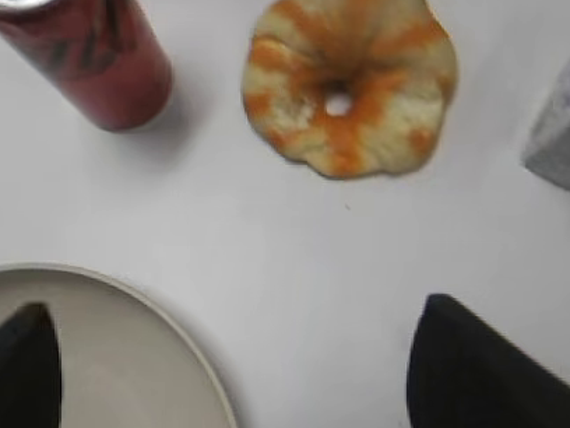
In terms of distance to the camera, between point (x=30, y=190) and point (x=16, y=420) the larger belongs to point (x=30, y=190).
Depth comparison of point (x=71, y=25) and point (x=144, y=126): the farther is point (x=144, y=126).
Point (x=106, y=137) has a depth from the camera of 14.1in.
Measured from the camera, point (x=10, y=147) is 14.2in away.
